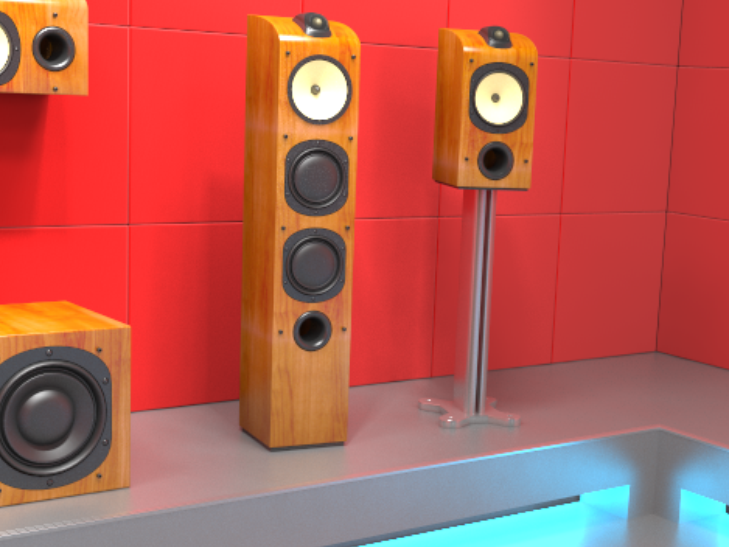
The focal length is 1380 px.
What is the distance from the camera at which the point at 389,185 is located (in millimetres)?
4085

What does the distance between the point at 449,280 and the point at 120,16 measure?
4.26 ft

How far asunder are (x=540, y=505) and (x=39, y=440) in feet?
4.85

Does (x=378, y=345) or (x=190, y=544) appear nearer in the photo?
(x=190, y=544)

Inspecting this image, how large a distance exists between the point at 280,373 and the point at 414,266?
36.7 inches

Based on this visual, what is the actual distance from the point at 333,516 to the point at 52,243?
1.02 meters

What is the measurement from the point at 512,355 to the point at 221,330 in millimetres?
1064

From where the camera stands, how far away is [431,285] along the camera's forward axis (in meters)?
4.22

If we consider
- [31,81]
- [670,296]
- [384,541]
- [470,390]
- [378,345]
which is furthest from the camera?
[670,296]

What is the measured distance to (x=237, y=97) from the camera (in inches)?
148

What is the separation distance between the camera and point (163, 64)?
3641 mm

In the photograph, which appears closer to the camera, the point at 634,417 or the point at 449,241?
the point at 634,417

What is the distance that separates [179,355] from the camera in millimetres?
3779

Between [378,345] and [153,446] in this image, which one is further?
[378,345]

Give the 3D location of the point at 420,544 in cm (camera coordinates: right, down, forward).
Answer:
(14, 69, 348)

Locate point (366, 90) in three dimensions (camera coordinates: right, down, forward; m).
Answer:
(0.01, -0.52, 3.99)

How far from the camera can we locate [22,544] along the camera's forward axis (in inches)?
108

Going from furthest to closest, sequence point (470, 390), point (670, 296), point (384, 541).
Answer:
point (670, 296), point (470, 390), point (384, 541)

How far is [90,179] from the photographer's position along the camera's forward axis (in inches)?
141

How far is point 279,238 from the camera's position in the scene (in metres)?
3.30

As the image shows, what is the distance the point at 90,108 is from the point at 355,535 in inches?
49.6

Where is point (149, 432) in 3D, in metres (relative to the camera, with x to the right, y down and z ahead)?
(-0.54, 0.40, 3.53)

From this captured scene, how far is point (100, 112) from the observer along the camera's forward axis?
3.56 m
